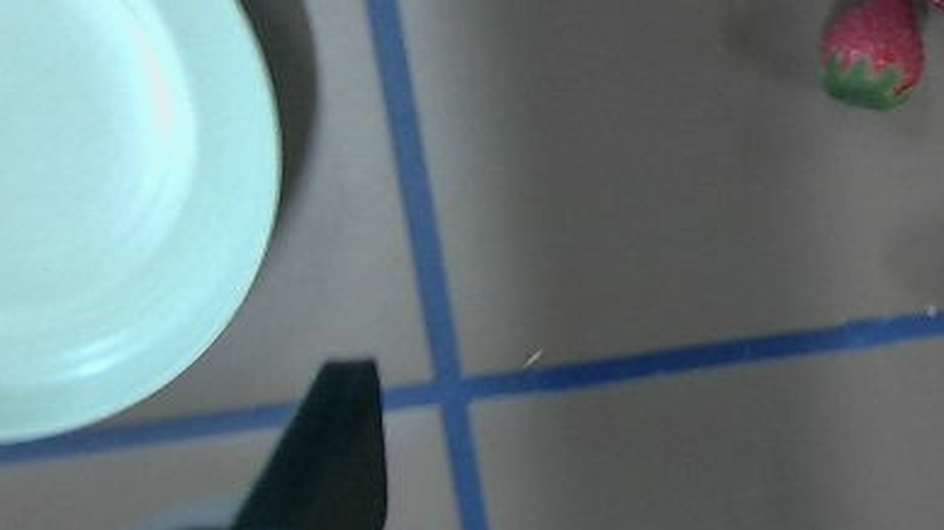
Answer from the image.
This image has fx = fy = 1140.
The plate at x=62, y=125 is positioned to the gripper's left.
In the pointing direction, the distance still to close between the jaws and the plate is 18.1 cm.
